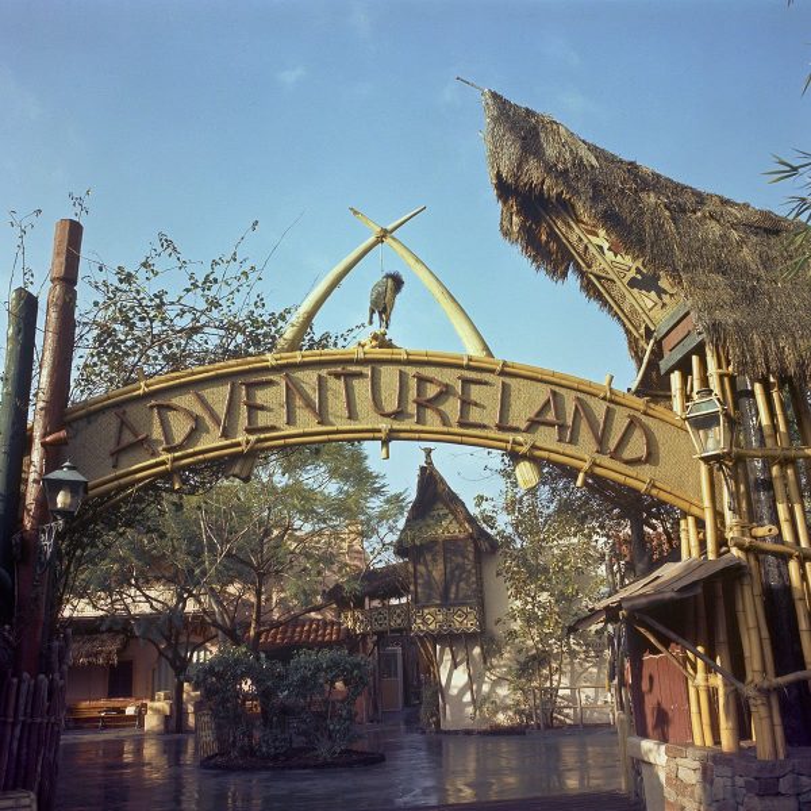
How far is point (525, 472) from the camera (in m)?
8.09
